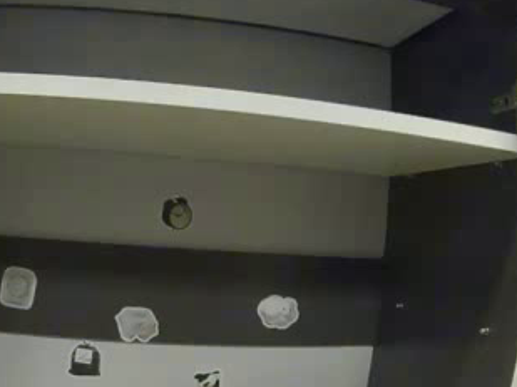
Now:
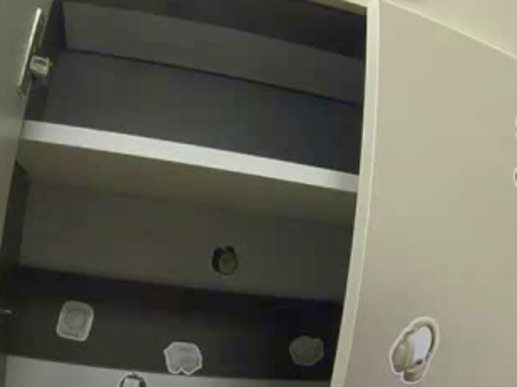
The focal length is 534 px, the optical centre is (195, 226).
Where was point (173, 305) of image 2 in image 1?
[125, 267]
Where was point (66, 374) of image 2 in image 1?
[14, 345]
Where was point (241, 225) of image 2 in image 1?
[195, 173]
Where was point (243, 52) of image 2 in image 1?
out of view
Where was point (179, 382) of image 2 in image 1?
[137, 351]
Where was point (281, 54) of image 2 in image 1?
out of view
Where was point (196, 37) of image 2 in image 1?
out of view
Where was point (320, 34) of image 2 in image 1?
out of view
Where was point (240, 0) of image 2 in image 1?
out of view
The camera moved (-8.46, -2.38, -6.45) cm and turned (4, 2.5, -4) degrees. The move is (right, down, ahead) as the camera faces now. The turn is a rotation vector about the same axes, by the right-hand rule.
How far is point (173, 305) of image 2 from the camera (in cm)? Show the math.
In image 1: (125, 267)
Lens distortion: too large to triangulate
Depth ≈ 63.5 cm
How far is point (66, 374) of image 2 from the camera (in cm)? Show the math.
In image 1: (14, 345)
Lens distortion: too large to triangulate
Depth ≈ 61.9 cm
